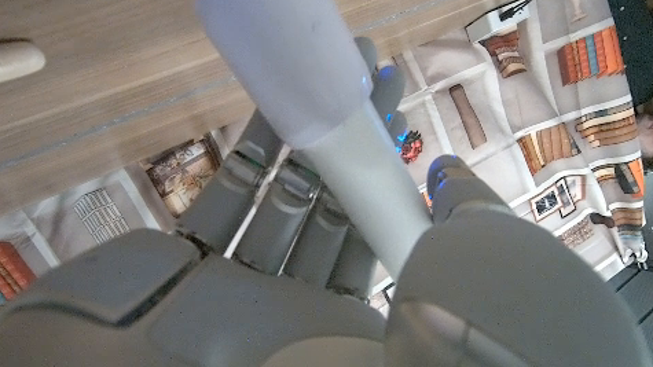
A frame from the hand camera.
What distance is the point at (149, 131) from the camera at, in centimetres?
Approx. 45 cm.

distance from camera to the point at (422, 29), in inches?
Approx. 25 in.

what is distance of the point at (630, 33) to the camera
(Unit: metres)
Approx. 1.29 m.

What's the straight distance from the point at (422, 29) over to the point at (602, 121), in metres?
Approx. 0.68 m.

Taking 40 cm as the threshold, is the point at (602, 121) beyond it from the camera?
Yep.

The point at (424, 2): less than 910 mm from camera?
Yep.

